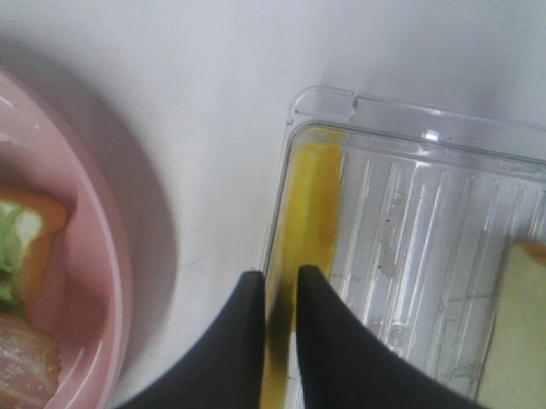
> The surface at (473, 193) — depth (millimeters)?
183mm
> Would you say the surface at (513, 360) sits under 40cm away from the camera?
yes
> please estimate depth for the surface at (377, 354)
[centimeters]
7.6cm
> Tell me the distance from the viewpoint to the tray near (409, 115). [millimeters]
178mm
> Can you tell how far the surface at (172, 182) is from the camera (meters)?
0.185m
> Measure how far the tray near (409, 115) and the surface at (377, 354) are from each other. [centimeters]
12.5cm
